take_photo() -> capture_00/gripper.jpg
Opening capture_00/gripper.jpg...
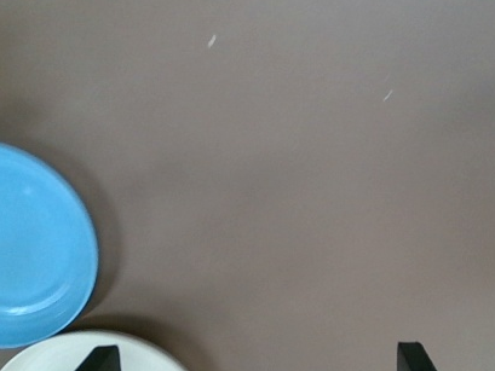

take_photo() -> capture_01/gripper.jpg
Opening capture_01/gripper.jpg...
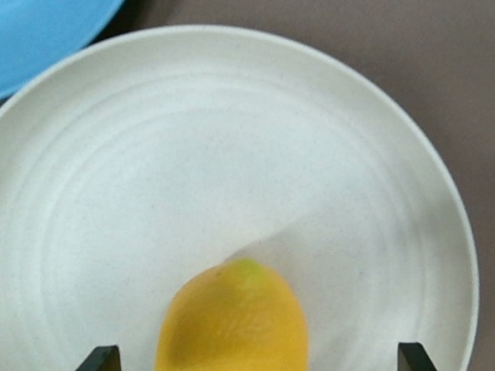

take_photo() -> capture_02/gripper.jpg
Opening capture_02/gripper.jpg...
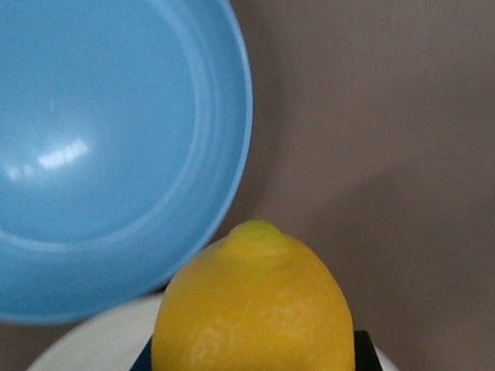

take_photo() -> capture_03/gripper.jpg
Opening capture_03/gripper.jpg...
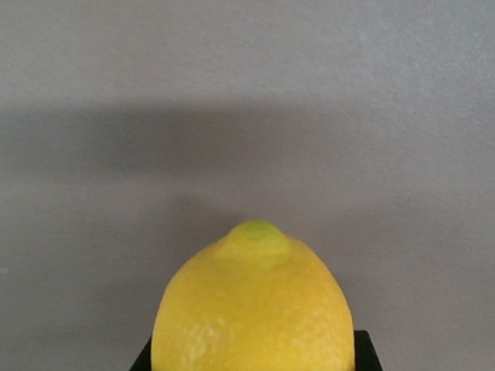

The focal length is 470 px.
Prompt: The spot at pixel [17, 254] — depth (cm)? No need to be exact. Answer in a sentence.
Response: The distance from the camera to the spot at pixel [17, 254] comes out to 21 cm.

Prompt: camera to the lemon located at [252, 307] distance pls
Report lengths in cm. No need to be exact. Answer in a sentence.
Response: The distance from the camera to the lemon located at [252, 307] is 12 cm.

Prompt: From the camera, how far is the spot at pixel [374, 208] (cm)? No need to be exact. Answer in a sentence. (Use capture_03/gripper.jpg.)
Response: Seen from the camera, the spot at pixel [374, 208] lies at a depth of 19 cm.

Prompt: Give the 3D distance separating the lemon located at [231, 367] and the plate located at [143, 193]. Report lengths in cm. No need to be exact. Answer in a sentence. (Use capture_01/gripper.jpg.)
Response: From the lemon located at [231, 367] to the plate located at [143, 193] it is 8 cm.

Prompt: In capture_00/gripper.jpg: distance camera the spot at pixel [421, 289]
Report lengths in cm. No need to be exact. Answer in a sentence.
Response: Measured from the camera, the spot at pixel [421, 289] is 44 cm away.

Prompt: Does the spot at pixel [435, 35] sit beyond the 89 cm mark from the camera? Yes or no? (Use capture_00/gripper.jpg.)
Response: no

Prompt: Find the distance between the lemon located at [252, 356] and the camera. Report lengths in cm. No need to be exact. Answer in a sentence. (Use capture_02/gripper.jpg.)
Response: The lemon located at [252, 356] sits 11 cm from the camera.

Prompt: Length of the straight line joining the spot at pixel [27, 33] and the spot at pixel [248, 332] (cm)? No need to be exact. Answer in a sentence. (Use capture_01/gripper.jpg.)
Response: The real-world distance between the spot at pixel [27, 33] and the spot at pixel [248, 332] is approximately 15 cm.

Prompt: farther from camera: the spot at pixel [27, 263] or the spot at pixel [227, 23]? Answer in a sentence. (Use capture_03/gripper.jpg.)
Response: In terms of distance to the camera, between the spot at pixel [27, 263] and the spot at pixel [227, 23] the larger belongs to the spot at pixel [27, 263].

